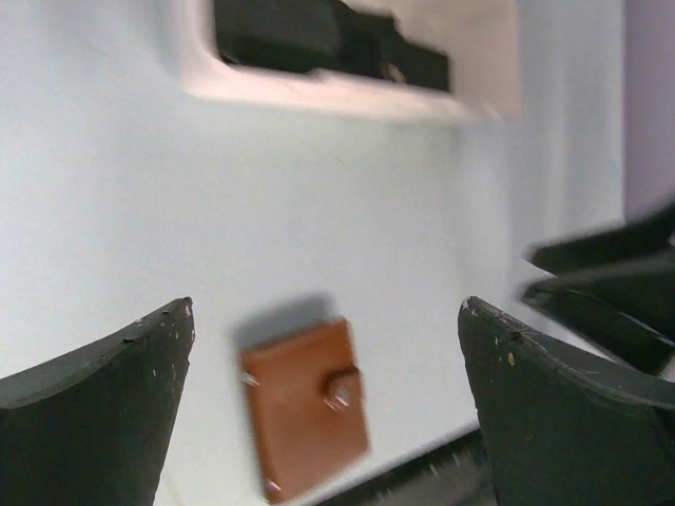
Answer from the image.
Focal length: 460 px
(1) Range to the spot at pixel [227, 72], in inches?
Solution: 8.4in or so.
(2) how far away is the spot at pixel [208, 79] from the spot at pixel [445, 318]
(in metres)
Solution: Estimated: 0.284m.
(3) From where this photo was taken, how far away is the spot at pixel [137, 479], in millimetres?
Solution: About 105mm from the camera.
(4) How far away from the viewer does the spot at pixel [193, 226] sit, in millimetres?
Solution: It's about 259mm away.
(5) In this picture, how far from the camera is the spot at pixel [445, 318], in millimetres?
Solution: Estimated at 409mm.
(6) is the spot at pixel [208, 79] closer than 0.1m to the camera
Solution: no
